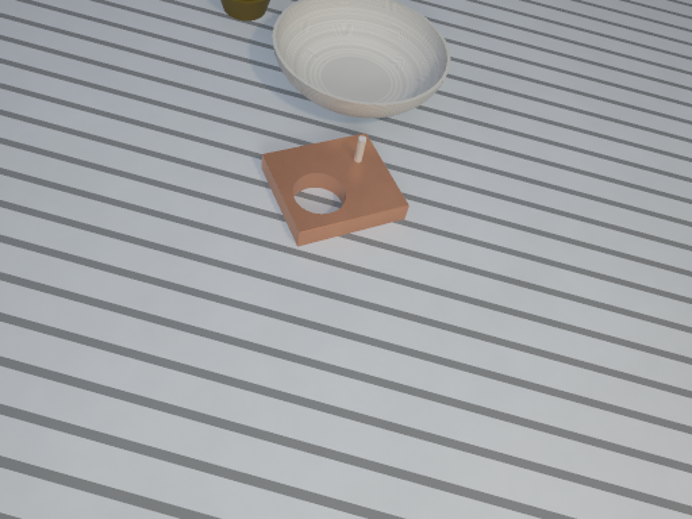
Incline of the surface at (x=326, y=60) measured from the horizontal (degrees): 3
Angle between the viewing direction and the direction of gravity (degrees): 36
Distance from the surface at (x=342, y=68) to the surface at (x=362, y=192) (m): 0.165
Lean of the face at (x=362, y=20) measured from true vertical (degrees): 41
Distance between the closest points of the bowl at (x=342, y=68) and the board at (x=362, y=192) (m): 0.013
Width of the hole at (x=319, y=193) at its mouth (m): 0.041
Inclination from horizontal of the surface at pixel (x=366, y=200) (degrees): 0
